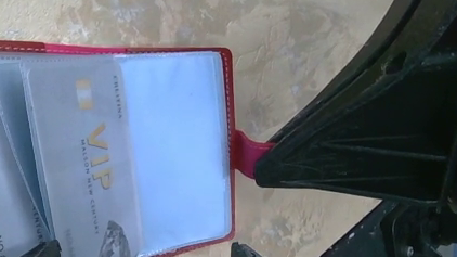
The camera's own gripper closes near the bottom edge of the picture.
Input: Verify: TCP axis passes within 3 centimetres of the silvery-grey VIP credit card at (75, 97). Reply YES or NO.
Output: NO
